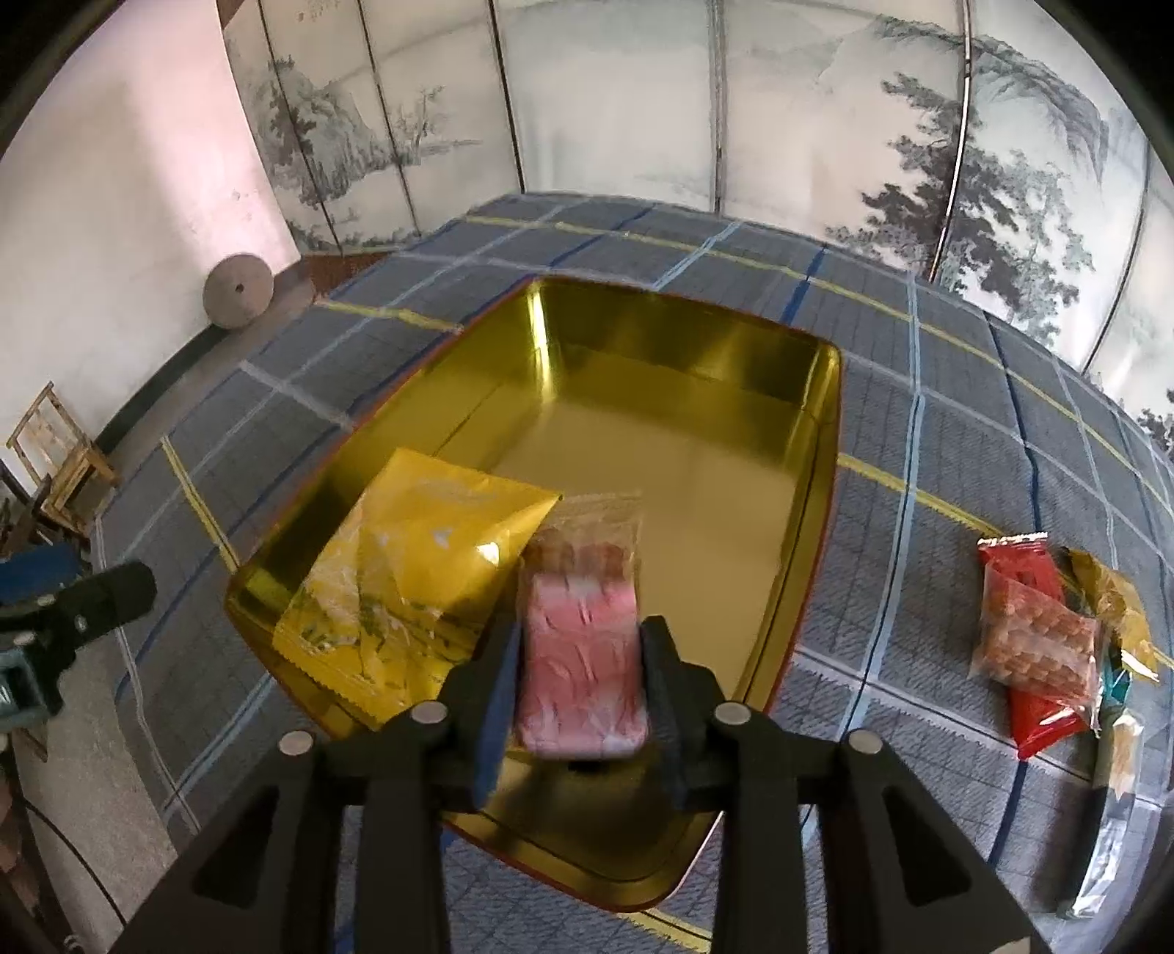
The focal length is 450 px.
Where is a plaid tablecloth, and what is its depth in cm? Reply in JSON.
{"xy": [918, 412], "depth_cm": 22.0}
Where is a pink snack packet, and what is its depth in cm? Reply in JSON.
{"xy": [580, 610], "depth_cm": 11.2}
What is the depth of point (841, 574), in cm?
16.7
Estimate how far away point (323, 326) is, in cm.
34.7
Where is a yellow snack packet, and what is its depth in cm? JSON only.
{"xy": [412, 566], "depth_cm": 13.1}
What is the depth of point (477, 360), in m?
0.223
